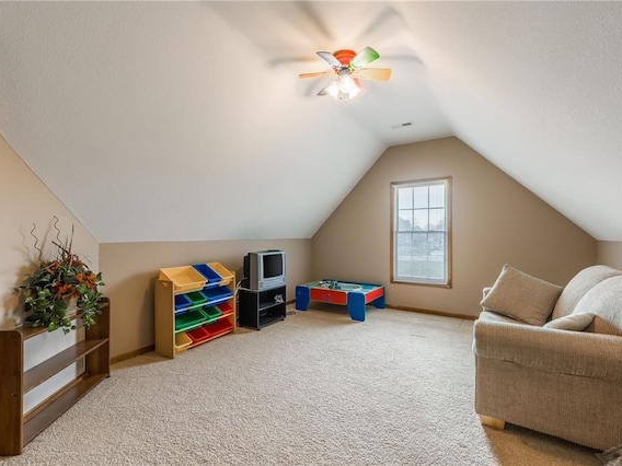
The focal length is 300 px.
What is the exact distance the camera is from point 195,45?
2043 mm

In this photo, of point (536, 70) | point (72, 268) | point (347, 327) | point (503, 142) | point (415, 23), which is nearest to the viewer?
point (536, 70)

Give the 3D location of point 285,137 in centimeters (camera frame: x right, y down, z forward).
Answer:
(-28, -106, 332)

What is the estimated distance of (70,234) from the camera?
98.9 inches

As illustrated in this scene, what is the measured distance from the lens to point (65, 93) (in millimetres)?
1878

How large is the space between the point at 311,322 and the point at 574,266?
3432mm

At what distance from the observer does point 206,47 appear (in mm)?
2092

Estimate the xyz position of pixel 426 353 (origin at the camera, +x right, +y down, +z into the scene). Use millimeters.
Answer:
(1195, 1253, 3119)

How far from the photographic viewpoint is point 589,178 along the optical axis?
7.77ft

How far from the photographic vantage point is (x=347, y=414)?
2.09m

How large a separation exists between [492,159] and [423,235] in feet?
4.68

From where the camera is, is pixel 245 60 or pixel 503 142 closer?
pixel 245 60

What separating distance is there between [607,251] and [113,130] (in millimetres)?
5035

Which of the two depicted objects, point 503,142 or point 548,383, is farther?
point 503,142

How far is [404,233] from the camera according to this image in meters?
4.88

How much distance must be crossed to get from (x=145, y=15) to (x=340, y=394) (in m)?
2.86

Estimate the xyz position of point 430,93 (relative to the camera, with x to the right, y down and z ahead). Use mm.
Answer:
(1212, -1411, 3047)

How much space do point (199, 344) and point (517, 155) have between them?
3909mm

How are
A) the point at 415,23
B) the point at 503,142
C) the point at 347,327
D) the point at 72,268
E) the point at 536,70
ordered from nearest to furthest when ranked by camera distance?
1. the point at 536,70
2. the point at 415,23
3. the point at 72,268
4. the point at 503,142
5. the point at 347,327

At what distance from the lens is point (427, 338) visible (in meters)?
3.55

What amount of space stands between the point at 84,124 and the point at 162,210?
44.8 inches

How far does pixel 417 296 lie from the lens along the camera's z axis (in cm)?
470
